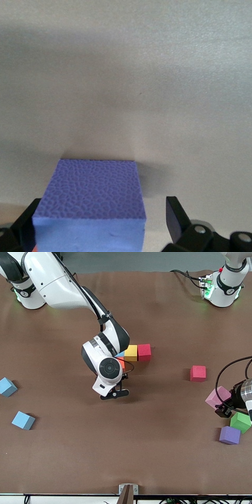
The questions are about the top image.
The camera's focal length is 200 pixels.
1. Does pointing the jaws straight at the purple block at (92, 199) require an upward or a downward shift in the gripper camera image?
up
2. distance from camera to the purple block at (92, 199), in cm? Just the number.
11.8
